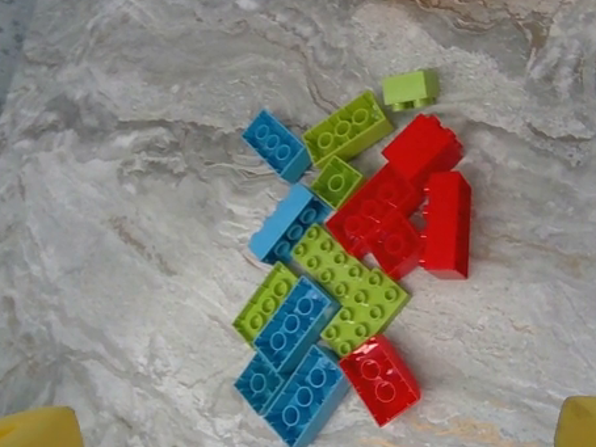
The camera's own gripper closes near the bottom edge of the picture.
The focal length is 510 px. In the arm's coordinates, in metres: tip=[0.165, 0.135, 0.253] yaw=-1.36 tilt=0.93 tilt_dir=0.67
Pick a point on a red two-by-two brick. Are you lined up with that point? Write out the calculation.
Red two-by-two brick: at (373, 369)
Going straight down, the gripper lands at: (538, 418)
Offset right in the image ≈ -0.091 m
Offset up in the image ≈ 0.033 m
Image right, in the arm's axes = (cos(yaw), sin(yaw)) = (cos(-1.36), sin(-1.36)) = (0.209, -0.978)
Image up, in the arm's axes = (-sin(yaw), cos(yaw)) = (0.978, 0.209)
Move = offset right × image right + offset up × image up = -0.091 × (0.209, -0.978) + 0.033 × (0.978, 0.209) = (0.013, 0.096) m
Target = tip + move = (0.165, 0.135) + (0.013, 0.096) = (0.178, 0.231) m
Distance to move = √(0.013² + 0.096²) = 0.097 m
Lined up (within 0.02 m)? 0.097 ≥ 0.02, so no
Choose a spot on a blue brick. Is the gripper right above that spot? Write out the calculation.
Blue brick: at (268, 136)
Going straight down, the gripper lands at: (538, 418)
Offset right in the image ≈ -0.170 m
Offset up in the image ≈ 0.224 m
Image right, in the arm's axes = (cos(yaw), sin(yaw)) = (cos(-1.36), sin(-1.36)) = (0.209, -0.978)
Image up, in the arm's axes = (-sin(yaw), cos(yaw)) = (0.978, 0.209)
Move = offset right × image right + offset up × image up = -0.170 × (0.209, -0.978) + 0.224 × (0.978, 0.209) = (0.184, 0.213) m
Target = tip + move = (0.165, 0.135) + (0.184, 0.213) = (0.349, 0.348) m
Distance to move = √(0.184² + 0.213²) = 0.281 m
Lined up (within 0.02 m)? 0.281 ≥ 0.02, so no
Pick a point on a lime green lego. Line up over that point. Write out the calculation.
Lime green lego: at (359, 123)
Going straight down, the gripper lands at: (538, 418)
Offset right in the image ≈ -0.087 m
Offset up in the image ≈ 0.209 m
Image right, in the arm's axes = (cos(yaw), sin(yaw)) = (cos(-1.36), sin(-1.36)) = (0.209, -0.978)
Image up, in the arm's axes = (-sin(yaw), cos(yaw)) = (0.978, 0.209)
Move = offset right × image right + offset up × image up = -0.087 × (0.209, -0.978) + 0.209 × (0.978, 0.209) = (0.186, 0.129) m
Target = tip + move = (0.165, 0.135) + (0.186, 0.129) = (0.351, 0.264) m
Distance to move = √(0.186² + 0.129²) = 0.226 m
Already lined up (within 0.02 m)? 0.226 ≥ 0.02, so no
